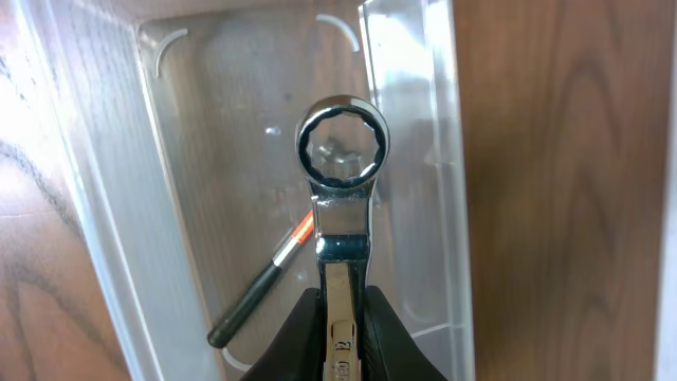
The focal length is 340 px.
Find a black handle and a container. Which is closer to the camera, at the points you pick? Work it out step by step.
Black handle: at (222, 333), depth ≈ 27.2 cm
Container: at (186, 79), depth ≈ 23.8 cm
Comparison: 23.8 < 27.2
Answer: container
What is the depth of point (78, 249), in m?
0.244
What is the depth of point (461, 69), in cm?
27.9
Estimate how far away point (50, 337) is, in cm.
25.2
